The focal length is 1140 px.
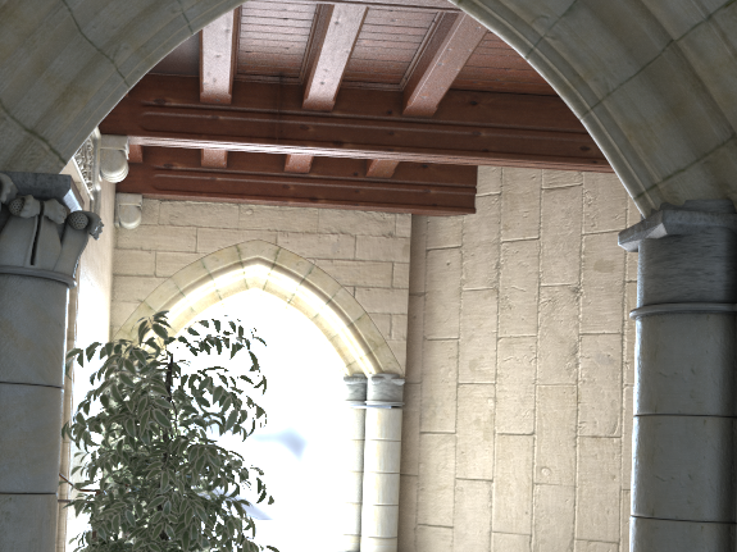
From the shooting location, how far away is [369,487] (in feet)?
26.4

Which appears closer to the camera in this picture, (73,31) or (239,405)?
(73,31)

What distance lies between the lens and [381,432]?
318 inches

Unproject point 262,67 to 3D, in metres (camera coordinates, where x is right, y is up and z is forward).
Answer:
(-0.61, 1.17, 6.55)

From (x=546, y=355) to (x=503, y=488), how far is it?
97 cm

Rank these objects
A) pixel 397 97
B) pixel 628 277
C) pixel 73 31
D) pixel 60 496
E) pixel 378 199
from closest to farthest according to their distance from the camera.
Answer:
pixel 73 31
pixel 60 496
pixel 397 97
pixel 628 277
pixel 378 199

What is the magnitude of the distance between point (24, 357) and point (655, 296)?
1404 mm

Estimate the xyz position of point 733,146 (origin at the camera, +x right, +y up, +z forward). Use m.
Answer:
(0.78, 0.27, 2.56)

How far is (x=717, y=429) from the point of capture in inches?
99.5

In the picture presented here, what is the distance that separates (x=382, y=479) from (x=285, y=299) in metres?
1.49

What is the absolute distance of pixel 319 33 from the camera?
18.6 ft

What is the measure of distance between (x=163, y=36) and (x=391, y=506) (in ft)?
19.4

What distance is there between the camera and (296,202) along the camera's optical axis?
320 inches

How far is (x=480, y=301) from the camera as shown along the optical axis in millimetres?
8171

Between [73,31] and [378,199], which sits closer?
[73,31]

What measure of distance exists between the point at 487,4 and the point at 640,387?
0.94m

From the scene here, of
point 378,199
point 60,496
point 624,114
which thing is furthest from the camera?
point 378,199

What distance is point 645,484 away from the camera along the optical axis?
101 inches

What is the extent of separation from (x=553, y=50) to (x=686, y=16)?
0.98 ft

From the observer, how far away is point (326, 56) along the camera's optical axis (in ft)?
19.1

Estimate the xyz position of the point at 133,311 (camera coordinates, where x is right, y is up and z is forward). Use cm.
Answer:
(-166, -25, 799)

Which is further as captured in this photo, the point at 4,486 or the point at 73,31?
the point at 73,31

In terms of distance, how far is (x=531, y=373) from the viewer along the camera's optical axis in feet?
25.7
